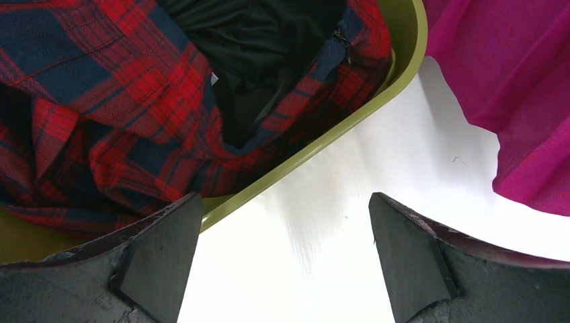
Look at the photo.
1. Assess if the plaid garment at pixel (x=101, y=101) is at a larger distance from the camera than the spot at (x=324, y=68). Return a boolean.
True
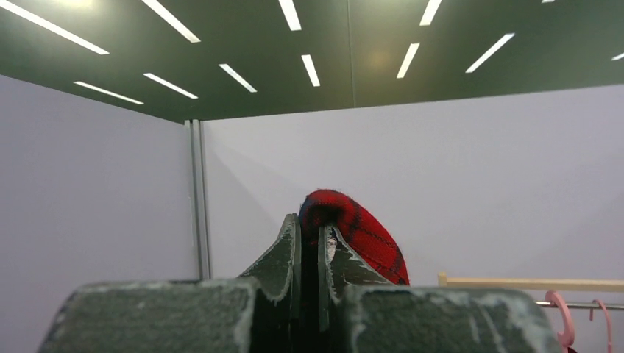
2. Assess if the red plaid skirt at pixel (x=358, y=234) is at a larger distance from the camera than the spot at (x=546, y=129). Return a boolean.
False
